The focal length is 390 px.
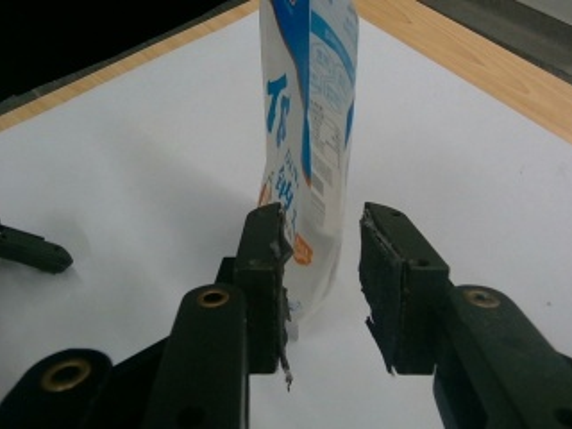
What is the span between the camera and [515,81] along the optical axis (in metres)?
0.37

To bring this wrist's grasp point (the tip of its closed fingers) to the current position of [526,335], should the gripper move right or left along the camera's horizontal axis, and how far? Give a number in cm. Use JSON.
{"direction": "right", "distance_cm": 2.8}

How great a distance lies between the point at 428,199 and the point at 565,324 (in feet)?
0.36

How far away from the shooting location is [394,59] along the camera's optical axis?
1.160 ft

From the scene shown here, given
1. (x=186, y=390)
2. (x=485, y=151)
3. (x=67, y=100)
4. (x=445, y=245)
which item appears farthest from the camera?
(x=67, y=100)

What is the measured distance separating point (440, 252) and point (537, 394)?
0.21 metres

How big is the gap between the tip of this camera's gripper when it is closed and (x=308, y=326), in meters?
0.13

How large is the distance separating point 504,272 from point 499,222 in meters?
0.04

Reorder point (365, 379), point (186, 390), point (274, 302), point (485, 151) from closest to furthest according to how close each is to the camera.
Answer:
point (186, 390) < point (274, 302) < point (365, 379) < point (485, 151)

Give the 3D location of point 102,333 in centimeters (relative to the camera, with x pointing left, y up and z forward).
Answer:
(10.7, -6.9, 22.7)

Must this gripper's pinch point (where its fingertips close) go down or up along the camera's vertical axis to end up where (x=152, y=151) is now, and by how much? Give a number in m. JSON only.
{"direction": "up", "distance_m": 0.055}

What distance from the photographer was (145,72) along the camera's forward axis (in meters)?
0.35

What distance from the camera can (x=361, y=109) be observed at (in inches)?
12.56

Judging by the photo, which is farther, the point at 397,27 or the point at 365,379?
the point at 397,27

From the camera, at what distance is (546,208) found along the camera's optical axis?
26.8cm

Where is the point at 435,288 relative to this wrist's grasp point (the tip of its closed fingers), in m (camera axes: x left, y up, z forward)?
(-0.018, -0.008, -0.038)

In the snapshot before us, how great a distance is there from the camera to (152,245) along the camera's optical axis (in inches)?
10.11

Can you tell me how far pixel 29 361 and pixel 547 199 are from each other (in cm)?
34.7

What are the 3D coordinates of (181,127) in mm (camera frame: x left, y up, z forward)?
(83, 69, 312)

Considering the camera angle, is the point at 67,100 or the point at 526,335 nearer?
the point at 526,335

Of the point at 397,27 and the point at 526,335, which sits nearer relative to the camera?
the point at 526,335

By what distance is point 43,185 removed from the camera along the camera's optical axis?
0.29 metres

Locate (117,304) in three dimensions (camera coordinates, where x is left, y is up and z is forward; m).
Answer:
(0.102, -0.055, 0.236)

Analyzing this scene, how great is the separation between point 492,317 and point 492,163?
26.0cm

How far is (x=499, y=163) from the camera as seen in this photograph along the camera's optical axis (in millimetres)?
289

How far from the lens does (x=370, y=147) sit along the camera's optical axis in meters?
0.30

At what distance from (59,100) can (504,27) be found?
1.59 m
